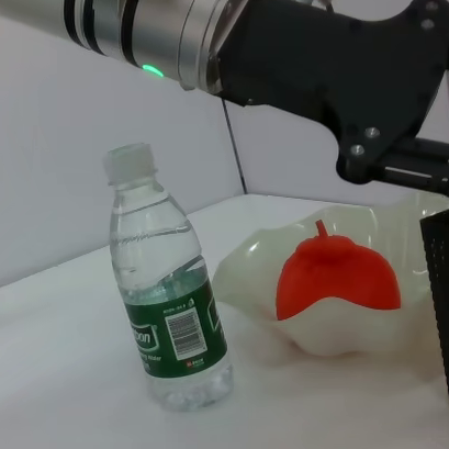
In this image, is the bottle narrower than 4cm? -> no
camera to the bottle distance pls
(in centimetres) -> Looks like 42.0cm.
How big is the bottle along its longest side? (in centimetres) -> Around 17.8cm long.
